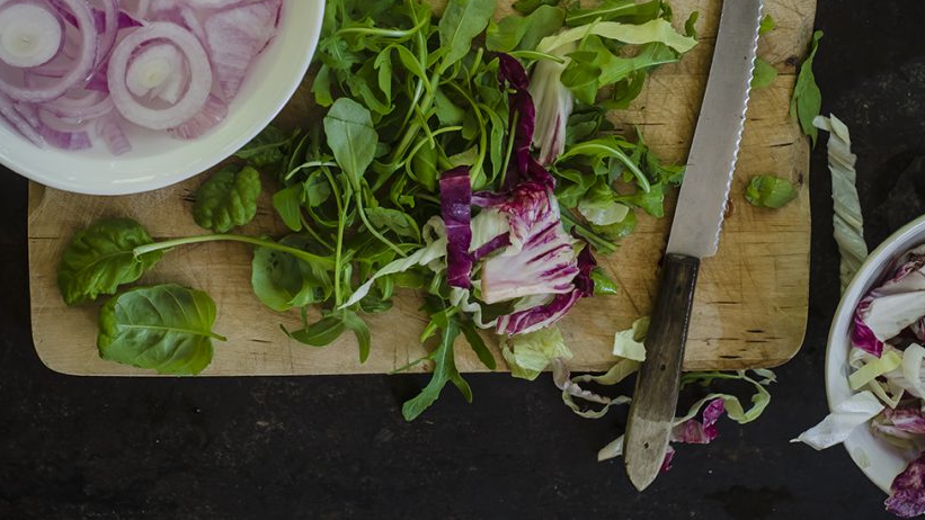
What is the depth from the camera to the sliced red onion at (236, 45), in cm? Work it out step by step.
Opposite edges: (229, 8), (229, 101)
True size parallel to the image plane ≈ 3.9 cm
Size in the image = 101 − 8 = 93 px
Focal length ≈ 2050 px
Distance from the camera = focal length × true size / size in the image = 2050 × 3.9 / 93 = 86.0 cm
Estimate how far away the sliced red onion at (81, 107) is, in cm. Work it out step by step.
Opposite edges: (41, 106), (113, 108)
True size parallel to the image plane ≈ 2.9 cm
Size in the image = √((113 − 41)² + (108 − 106)²) = 72 px
Distance from the camera = focal length × true size / size in the image = 2050 × 2.9 / 72 = 82.6 cm
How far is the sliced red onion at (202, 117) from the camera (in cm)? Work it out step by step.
Opposite edges: (176, 137), (222, 100)
True size parallel to the image plane ≈ 2.5 cm
Size in the image = √((222 − 176)² + (137 − 100)²) = 59 px
Distance from the camera = focal length × true size / size in the image = 2050 × 2.5 / 59 = 86.9 cm
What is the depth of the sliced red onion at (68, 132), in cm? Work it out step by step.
Opposite edges: (41, 125), (91, 139)
True size parallel to the image plane ≈ 2.1 cm
Size in the image = √((91 − 41)² + (139 − 125)²) = 52 px
Distance from the camera = focal length × true size / size in the image = 2050 × 2.1 / 52 = 82.8 cm
